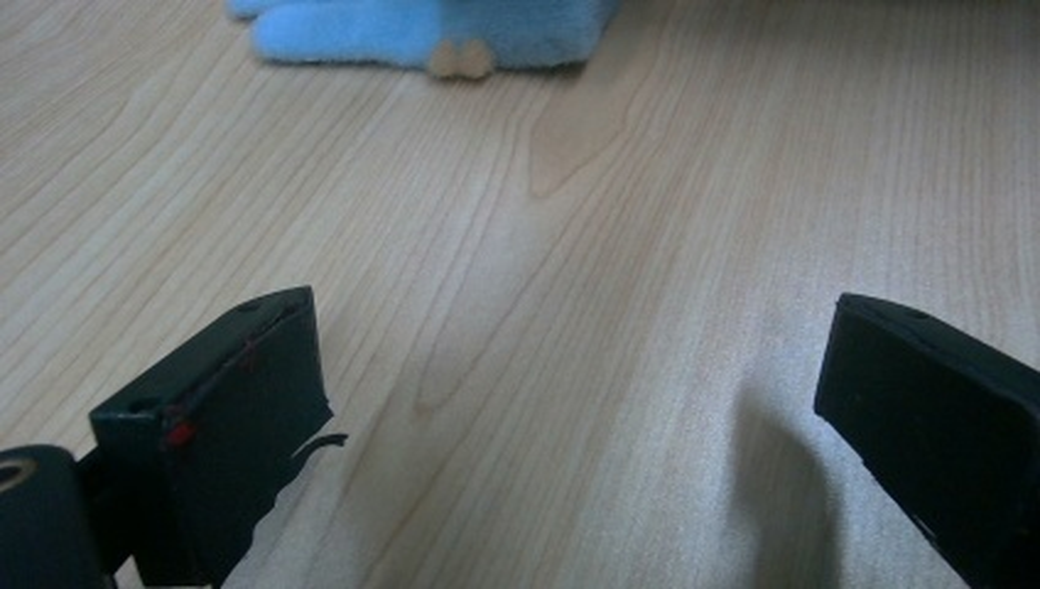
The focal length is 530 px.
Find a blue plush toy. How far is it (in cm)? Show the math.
Location: (459, 38)
Edge pixels: (253, 39), (597, 39)
Span in the image = 597 - 253 = 344 px
True span ≈ 10.3 cm
Depth = focal length · true span / span in the image = 530 · 10.3 / 344 = 15.9 cm
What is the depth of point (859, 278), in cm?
11.5
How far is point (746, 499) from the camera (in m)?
0.094
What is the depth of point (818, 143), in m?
0.135
